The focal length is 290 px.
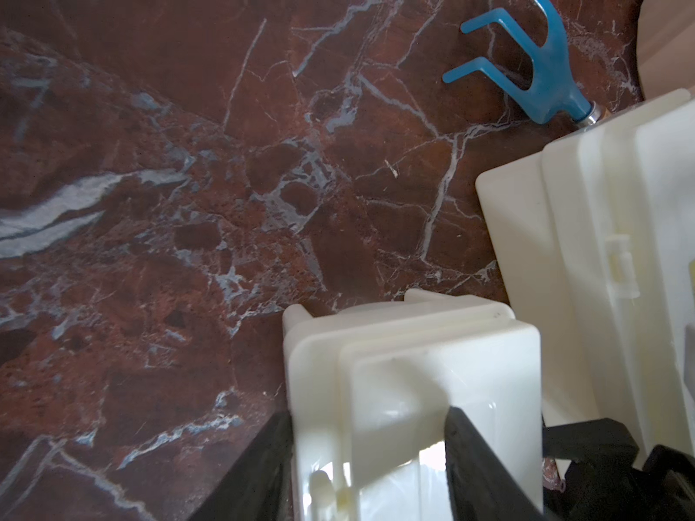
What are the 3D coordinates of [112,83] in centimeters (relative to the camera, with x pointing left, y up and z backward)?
(10.6, 7.6, -14.0)

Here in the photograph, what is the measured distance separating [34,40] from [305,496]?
0.654 feet

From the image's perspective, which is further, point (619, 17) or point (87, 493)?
point (619, 17)

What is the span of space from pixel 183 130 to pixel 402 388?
14.9 centimetres

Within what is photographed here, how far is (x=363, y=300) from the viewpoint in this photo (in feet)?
0.586

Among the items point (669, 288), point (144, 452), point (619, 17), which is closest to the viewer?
point (669, 288)

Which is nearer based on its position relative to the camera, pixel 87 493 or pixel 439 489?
pixel 439 489

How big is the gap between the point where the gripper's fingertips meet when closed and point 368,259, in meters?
0.097

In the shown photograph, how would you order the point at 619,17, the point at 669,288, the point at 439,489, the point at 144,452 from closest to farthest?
the point at 439,489 → the point at 669,288 → the point at 144,452 → the point at 619,17

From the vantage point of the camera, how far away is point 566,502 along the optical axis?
14.5 centimetres

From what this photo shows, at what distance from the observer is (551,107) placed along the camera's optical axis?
0.625 ft

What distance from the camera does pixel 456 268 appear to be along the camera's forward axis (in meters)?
0.197

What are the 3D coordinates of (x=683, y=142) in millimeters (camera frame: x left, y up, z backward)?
(-157, 52, -125)

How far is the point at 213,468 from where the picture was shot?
0.159 m

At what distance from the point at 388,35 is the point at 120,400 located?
0.765 feet

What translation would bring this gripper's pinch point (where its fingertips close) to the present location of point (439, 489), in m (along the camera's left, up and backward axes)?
(-0.025, -0.023, -0.002)

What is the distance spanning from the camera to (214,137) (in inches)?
6.00

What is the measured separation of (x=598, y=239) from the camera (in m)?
0.132

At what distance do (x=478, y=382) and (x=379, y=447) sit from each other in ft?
0.130

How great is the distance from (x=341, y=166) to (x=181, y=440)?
159mm

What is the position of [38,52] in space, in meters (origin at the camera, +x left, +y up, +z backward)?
(0.130, 0.083, -0.133)

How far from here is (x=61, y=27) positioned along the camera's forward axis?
0.134 m

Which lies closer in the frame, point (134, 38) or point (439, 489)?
point (439, 489)

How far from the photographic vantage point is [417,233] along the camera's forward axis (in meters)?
0.187

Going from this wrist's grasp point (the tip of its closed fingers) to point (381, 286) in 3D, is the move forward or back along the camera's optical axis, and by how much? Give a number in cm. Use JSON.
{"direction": "forward", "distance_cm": 8.6}

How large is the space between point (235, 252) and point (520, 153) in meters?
0.207

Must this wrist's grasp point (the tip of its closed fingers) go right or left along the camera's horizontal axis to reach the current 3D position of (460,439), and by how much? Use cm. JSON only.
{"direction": "right", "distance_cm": 2.4}
